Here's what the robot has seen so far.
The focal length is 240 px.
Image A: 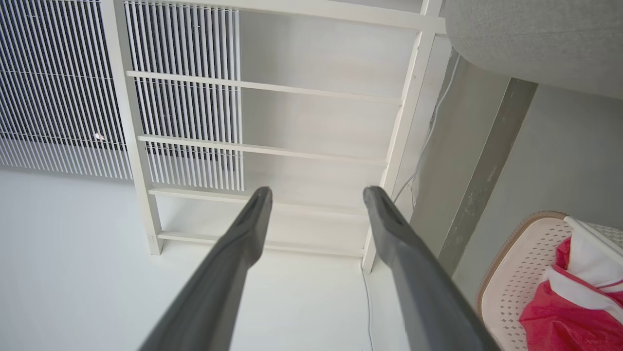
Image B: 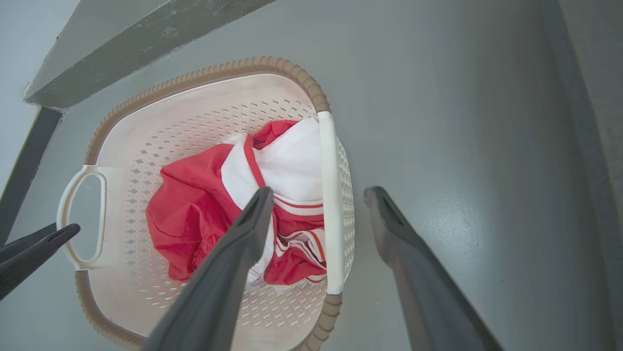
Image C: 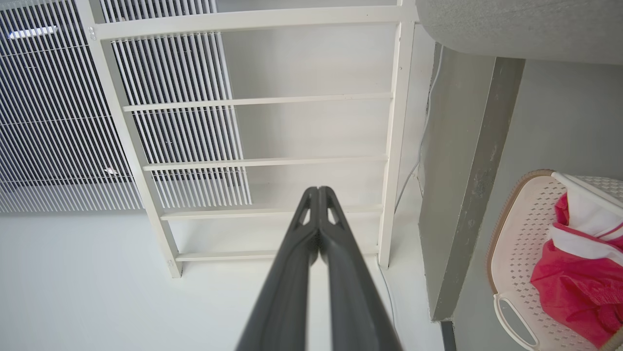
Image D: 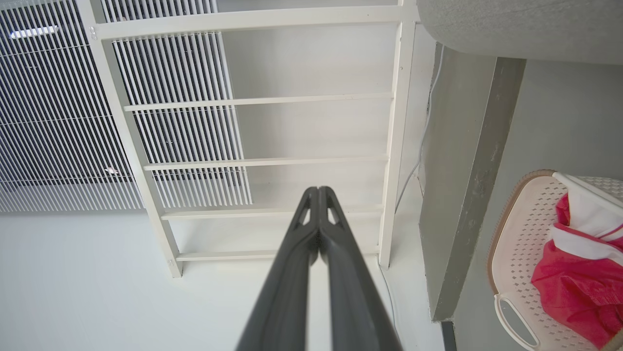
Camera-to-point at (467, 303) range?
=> From where the picture was taken, the point at (467, 303) is about 76.1cm away.
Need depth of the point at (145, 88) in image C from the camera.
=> In camera coordinates, the point at (145, 88) in image C has a depth of 72.3cm.
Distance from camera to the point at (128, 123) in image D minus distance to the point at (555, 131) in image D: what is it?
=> The additional distance from the camera to the point at (128, 123) in image D, beyond the point at (555, 131) in image D, is 27.3cm.
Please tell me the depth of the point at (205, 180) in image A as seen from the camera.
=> The point at (205, 180) in image A is at a depth of 87.5cm.
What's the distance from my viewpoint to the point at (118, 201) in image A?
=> Measured from the camera, the point at (118, 201) in image A is 96.3cm away.
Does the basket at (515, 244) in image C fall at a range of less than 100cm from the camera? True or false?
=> true
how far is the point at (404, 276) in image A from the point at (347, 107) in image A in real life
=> The segment joining the point at (347, 107) in image A and the point at (404, 276) in image A has a length of 78.9cm.
